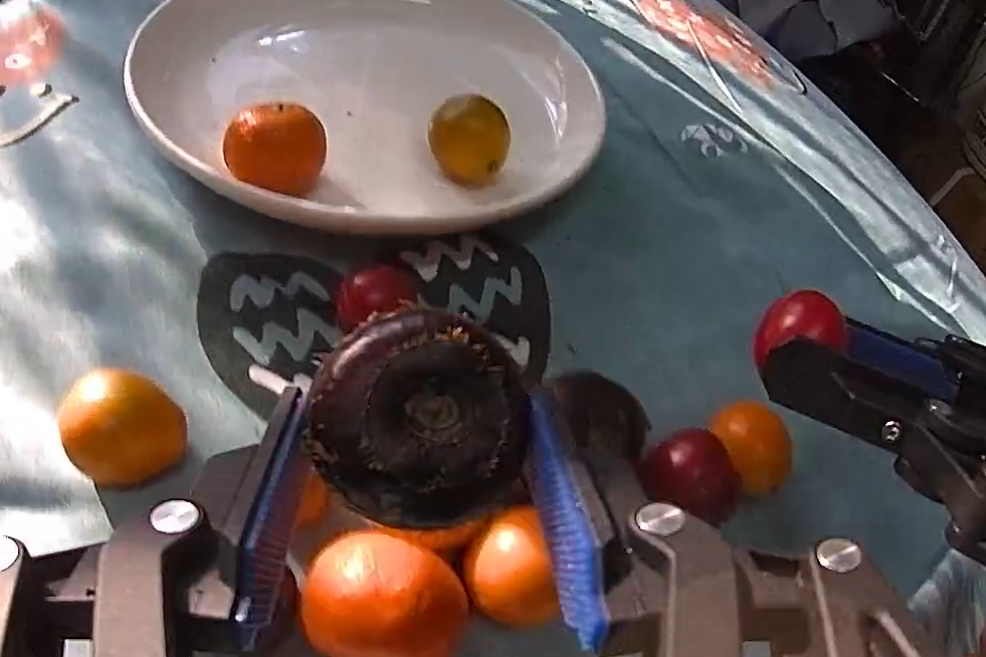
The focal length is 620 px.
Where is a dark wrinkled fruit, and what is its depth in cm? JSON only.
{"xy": [417, 402], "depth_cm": 11.1}
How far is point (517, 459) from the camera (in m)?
0.110
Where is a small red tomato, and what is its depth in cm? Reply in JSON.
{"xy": [797, 315], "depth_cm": 14.1}
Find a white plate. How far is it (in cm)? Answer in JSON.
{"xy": [367, 43], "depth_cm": 37.5}
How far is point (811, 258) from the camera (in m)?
0.308
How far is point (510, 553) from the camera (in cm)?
15.9
